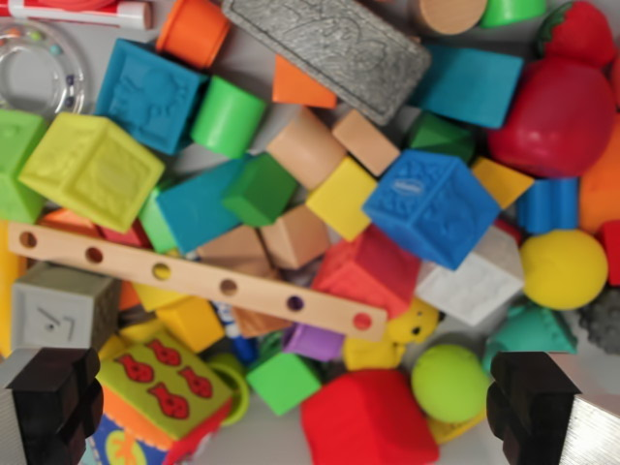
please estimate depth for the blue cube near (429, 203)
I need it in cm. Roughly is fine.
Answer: 30 centimetres.
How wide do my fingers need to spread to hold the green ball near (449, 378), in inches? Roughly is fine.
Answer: 2 inches.
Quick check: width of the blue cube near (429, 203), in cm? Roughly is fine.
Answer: 7 centimetres.
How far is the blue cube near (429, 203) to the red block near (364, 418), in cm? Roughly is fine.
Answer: 17 centimetres.
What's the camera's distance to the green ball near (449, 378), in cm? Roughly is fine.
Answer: 38 centimetres.
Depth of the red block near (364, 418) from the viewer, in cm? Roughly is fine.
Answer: 37 centimetres.
